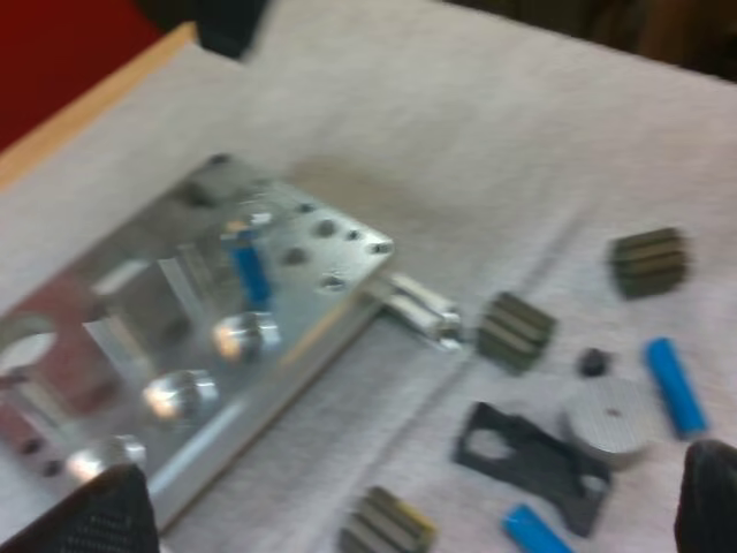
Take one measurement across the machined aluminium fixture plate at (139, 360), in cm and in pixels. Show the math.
True size ≈ 23.3 cm
Edge pixels: (33, 472), (310, 197)
Size in pixels = √((310 − 33)² + (472 − 197)²) = 390 px
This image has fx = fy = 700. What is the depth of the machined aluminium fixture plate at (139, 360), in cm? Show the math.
Distance = focal length × true size / size in pixels = 700 × 23.3 / 390 = 41.8 cm
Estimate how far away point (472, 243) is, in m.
0.507
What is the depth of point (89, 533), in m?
0.078
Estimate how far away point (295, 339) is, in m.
0.412
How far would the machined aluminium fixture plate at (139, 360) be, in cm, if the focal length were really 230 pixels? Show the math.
Distance = focal length × true size / size in pixels = 230 × 23.3 / 390 = 13.7 cm
